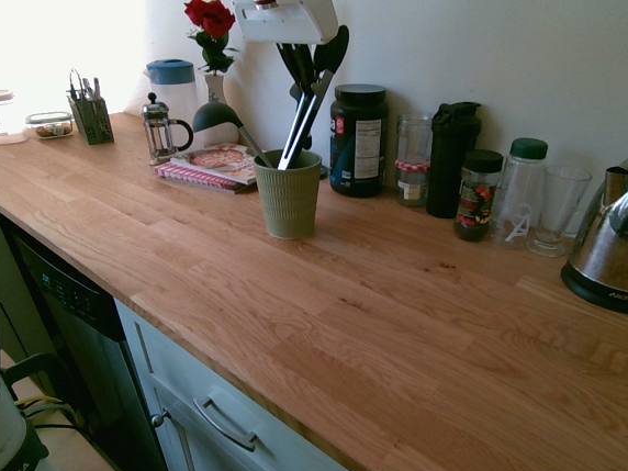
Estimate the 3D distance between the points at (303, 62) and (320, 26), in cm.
10.3
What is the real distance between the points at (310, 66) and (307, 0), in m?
0.14
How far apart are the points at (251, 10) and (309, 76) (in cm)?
13.1
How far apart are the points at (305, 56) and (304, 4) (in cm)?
11.7
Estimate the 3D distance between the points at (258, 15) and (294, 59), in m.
0.08
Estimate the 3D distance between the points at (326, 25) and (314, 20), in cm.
2.1
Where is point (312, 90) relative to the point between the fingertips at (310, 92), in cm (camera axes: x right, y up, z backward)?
0.4, 0.1, 0.8
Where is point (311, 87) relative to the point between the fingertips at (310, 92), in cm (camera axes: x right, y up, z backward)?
0.3, 0.4, 1.4
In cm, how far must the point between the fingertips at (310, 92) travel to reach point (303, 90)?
1.5
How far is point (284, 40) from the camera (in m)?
0.68
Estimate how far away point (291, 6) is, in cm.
62.3
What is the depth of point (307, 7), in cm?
59.4
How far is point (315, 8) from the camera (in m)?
0.60
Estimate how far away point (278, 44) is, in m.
0.71
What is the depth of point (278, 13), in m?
0.65
